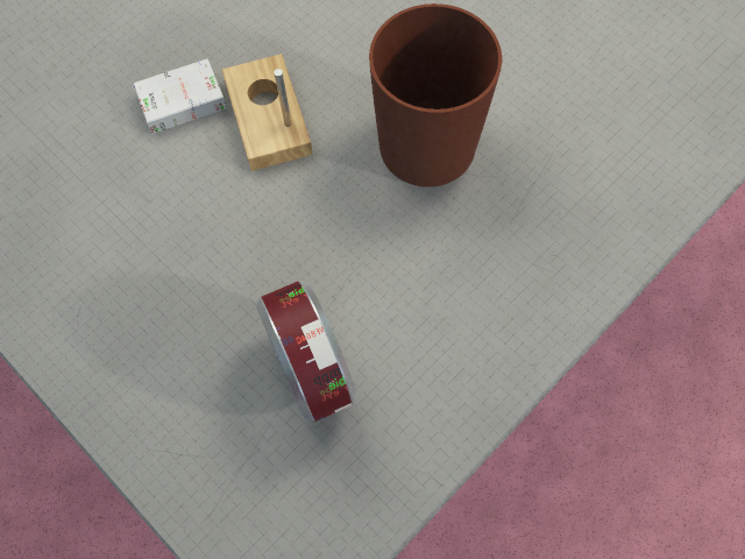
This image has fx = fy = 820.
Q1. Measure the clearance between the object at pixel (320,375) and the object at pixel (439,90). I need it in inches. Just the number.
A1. 4.7

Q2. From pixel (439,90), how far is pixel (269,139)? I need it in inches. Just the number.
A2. 5.2

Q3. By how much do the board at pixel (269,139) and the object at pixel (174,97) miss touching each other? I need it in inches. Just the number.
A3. 0.2

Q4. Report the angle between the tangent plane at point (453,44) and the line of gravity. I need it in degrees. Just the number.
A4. 3

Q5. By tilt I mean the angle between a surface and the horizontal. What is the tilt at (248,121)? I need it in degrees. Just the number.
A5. 0

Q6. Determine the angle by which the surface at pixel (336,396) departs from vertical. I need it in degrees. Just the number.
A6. 22

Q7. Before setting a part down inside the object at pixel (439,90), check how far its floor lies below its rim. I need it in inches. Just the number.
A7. 3.9

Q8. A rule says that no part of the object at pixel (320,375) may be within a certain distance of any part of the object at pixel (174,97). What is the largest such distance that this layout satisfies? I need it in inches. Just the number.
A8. 7.1

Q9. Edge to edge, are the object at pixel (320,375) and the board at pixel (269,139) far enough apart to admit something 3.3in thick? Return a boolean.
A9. true

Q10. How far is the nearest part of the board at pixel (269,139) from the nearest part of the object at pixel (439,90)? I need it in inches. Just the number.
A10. 2.0

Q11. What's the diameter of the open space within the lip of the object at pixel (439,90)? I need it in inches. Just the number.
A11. 3.2

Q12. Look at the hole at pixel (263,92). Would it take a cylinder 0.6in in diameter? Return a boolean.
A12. true

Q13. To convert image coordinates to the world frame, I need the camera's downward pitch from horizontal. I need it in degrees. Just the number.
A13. 67

